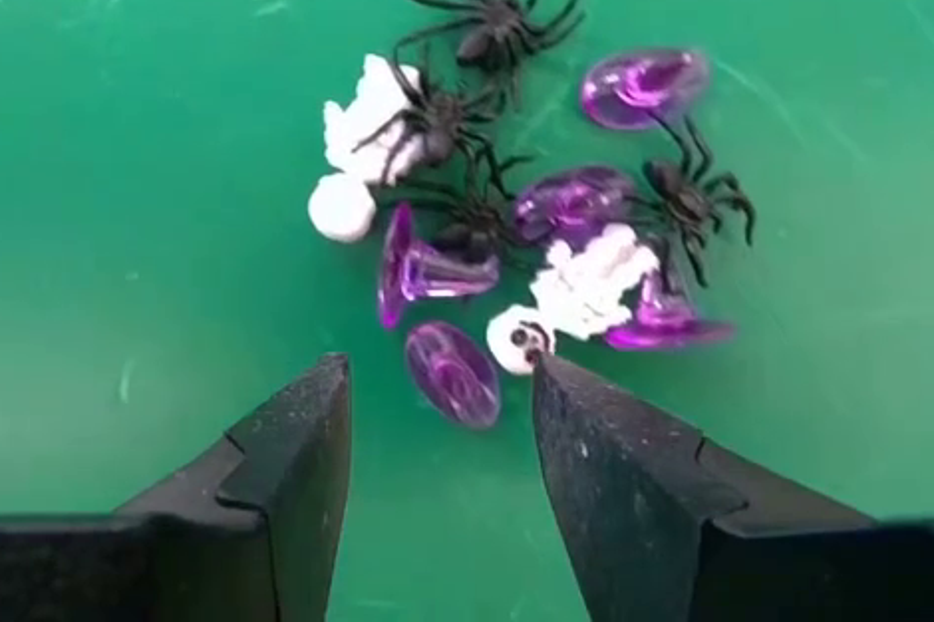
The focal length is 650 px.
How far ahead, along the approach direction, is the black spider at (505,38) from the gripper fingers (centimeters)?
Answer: 3.7 centimeters forward.
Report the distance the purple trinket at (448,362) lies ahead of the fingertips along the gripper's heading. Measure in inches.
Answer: Roughly 0.7 inches.
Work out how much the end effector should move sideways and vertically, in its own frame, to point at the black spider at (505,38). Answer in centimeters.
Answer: The gripper should go 1.3 centimeters to the right and 5.5 centimeters up.
